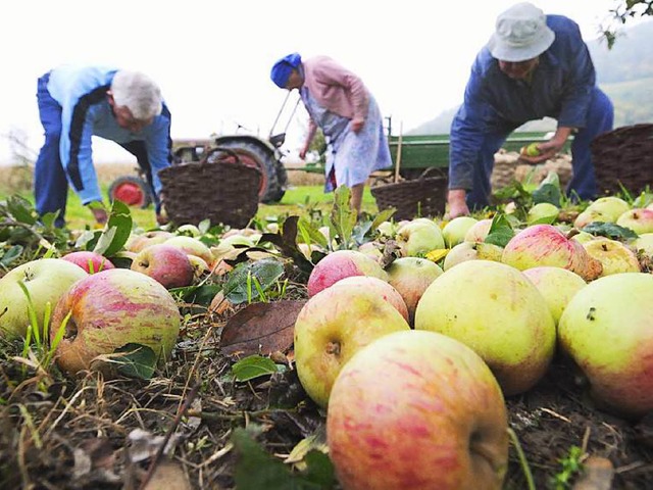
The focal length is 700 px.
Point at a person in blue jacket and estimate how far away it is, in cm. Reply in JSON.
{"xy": [103, 118], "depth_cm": 478.7}
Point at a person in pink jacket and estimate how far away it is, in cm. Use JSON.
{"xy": [338, 120], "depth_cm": 492.9}
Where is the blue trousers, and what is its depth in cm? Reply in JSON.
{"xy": [54, 166], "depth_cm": 476.1}
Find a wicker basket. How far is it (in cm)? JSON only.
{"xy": [211, 190], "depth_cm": 422.0}
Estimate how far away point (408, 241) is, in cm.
270.5
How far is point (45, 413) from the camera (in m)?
1.965
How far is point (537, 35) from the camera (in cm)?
409.4
